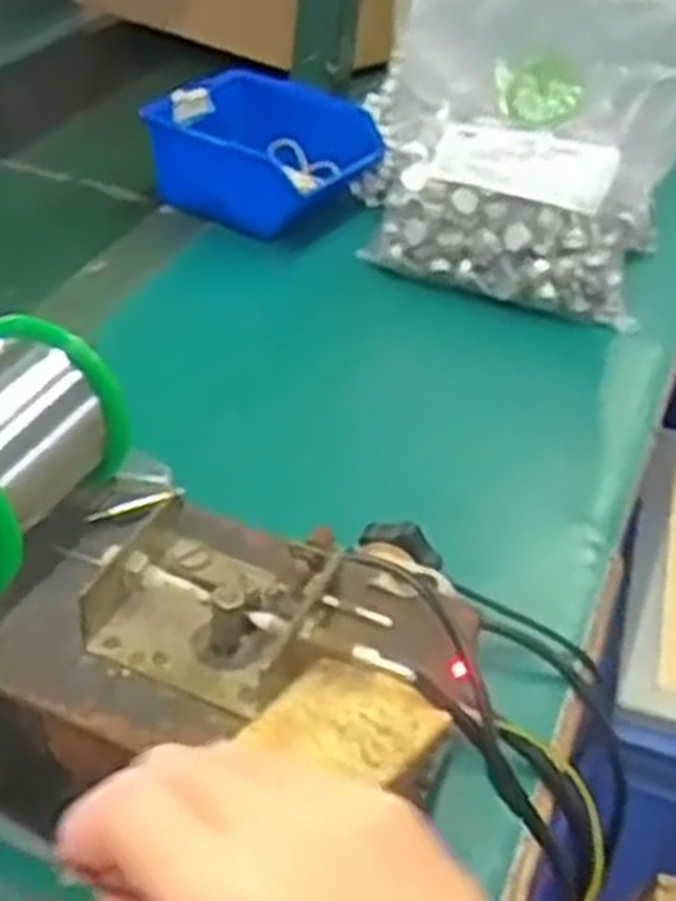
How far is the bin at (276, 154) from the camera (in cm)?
81.2
